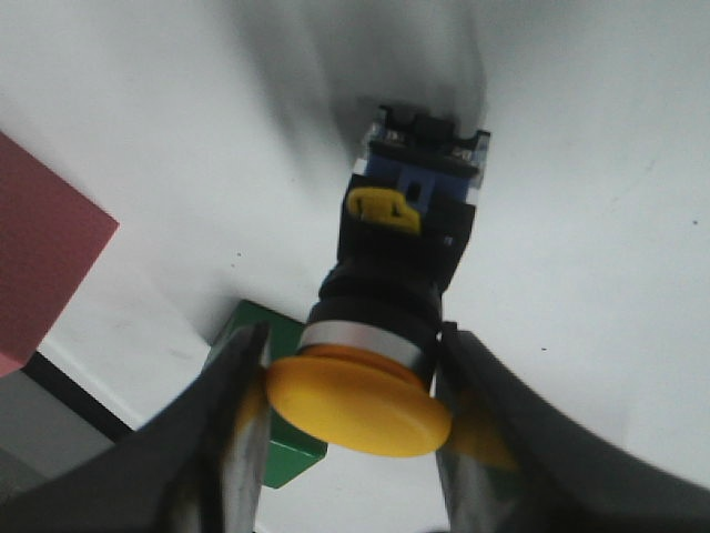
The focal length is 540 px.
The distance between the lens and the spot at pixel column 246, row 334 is 11.9 cm.
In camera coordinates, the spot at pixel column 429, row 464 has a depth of 30.9 cm.
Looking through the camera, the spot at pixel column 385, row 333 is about 10.7 cm away.
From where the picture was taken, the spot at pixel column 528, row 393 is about 9.0 cm away.
